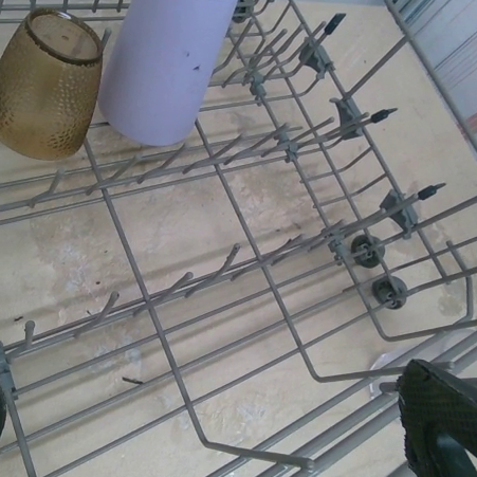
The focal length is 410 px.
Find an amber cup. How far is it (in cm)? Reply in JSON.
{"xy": [42, 95], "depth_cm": 26.2}
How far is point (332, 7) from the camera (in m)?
0.620
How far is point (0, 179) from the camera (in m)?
0.340
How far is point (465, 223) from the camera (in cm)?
53.4
